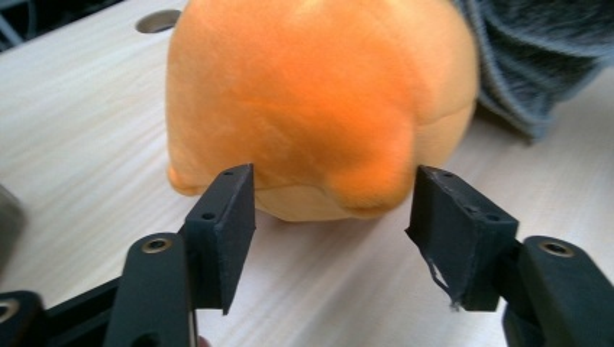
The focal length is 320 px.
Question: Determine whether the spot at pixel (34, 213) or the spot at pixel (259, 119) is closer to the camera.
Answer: The spot at pixel (259, 119).

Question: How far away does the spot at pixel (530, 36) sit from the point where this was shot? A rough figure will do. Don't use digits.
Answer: Fifteen centimetres.

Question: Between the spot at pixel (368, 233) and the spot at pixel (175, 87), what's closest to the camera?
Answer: The spot at pixel (175, 87).

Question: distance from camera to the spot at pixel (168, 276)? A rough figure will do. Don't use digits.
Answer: Six centimetres.

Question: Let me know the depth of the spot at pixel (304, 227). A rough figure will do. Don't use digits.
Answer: Sixteen centimetres.

